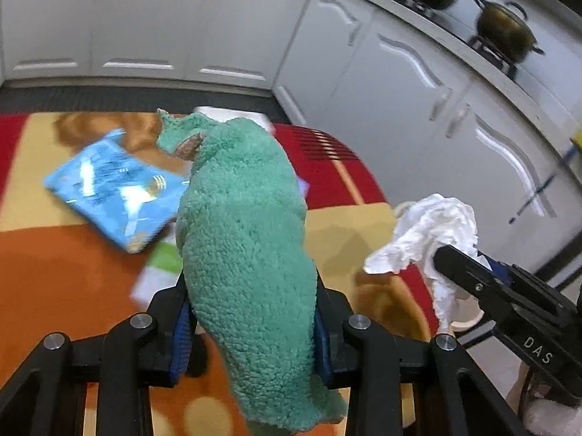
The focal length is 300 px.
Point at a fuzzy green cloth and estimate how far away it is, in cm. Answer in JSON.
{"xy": [248, 246], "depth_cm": 8.1}
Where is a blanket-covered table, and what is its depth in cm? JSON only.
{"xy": [26, 267], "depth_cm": 17.6}
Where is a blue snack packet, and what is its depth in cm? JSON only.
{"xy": [113, 188], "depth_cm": 21.3}
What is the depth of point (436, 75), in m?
0.64
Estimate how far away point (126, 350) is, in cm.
6.3
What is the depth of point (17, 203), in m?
0.21
